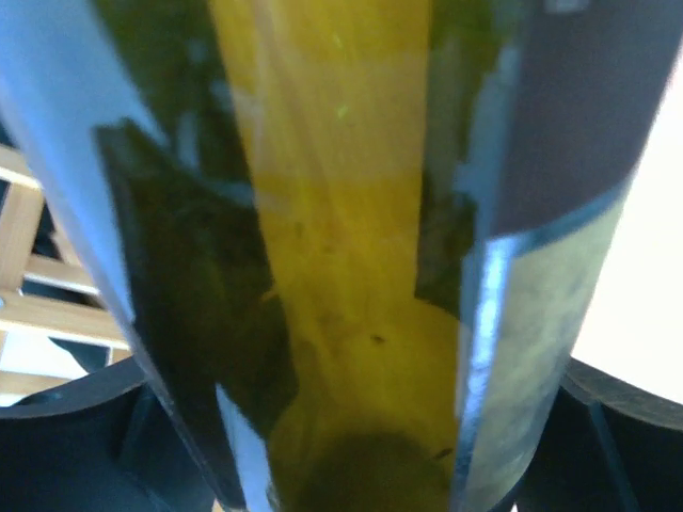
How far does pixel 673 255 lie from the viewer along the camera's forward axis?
23.7 centimetres

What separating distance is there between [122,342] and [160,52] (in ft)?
0.99

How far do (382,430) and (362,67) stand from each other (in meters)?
0.05

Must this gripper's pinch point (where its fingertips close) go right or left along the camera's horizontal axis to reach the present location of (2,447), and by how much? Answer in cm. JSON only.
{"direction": "left", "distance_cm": 4.7}

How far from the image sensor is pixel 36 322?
0.915 ft

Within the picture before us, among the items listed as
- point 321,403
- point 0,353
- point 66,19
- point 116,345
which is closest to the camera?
point 66,19

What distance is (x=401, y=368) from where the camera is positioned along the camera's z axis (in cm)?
5.7

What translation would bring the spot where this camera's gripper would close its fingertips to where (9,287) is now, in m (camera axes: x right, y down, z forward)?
(-0.206, -0.001, 0.134)

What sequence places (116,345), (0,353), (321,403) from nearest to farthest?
(321,403) → (0,353) → (116,345)

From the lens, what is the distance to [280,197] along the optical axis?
0.155 ft

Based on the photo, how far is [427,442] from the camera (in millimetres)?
63

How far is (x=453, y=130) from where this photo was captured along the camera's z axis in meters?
0.04

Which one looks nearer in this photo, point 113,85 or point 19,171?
point 113,85

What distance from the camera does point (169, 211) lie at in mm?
48

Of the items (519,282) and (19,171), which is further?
(19,171)

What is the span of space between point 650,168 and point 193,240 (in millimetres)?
253

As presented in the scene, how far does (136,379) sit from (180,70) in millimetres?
65

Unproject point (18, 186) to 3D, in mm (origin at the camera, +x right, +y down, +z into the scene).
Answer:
(-217, -47, 321)

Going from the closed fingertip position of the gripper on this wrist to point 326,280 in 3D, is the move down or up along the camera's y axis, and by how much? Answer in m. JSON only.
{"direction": "up", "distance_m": 0.017}

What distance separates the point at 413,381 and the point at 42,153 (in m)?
0.05

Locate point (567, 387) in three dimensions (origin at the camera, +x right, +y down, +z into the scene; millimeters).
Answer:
(42, 24, 82)

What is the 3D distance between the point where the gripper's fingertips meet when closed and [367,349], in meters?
0.09

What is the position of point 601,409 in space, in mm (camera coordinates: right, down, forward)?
(42, 25, 72)

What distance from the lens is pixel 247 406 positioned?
0.06 meters

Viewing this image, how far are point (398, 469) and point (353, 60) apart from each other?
5.5cm

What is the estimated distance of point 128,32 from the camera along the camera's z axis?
40 mm
